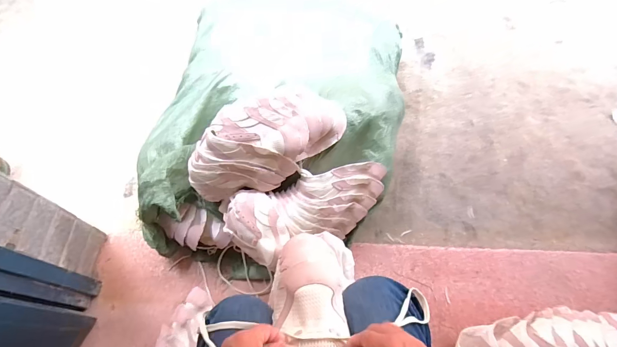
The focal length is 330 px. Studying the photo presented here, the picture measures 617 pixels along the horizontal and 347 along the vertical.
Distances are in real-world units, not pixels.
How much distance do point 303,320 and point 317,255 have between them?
0.281 feet

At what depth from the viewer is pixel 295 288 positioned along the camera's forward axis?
1.350ft

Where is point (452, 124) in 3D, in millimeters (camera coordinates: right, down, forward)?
(508, -173, 1157)

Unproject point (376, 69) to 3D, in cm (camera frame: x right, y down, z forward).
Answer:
(19.4, -29.7, 93.6)

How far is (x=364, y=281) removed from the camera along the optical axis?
0.479 meters

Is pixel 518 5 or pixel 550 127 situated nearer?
pixel 550 127

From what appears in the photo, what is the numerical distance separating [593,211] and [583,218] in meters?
0.068

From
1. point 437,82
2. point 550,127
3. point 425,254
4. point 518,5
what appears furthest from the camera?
point 518,5

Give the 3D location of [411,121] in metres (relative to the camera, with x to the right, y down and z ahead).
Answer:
(0.353, -0.180, 1.133)

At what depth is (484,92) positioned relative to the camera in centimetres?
130.6

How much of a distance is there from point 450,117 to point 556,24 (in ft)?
2.278

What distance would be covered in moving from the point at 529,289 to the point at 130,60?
7.930ft

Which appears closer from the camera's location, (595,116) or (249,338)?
(249,338)

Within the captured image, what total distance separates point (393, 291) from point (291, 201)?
0.364m

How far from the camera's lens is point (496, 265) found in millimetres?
876

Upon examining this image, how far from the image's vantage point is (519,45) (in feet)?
4.464

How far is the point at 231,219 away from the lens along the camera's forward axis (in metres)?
0.767

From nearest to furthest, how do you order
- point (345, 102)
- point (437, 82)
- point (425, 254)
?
1. point (345, 102)
2. point (425, 254)
3. point (437, 82)

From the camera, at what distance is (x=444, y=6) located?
164.5 cm

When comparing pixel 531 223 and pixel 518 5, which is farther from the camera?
pixel 518 5

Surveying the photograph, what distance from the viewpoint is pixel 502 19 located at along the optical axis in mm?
1503

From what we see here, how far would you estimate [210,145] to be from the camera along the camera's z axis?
28.93 inches

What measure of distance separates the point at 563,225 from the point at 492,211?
17.8 cm
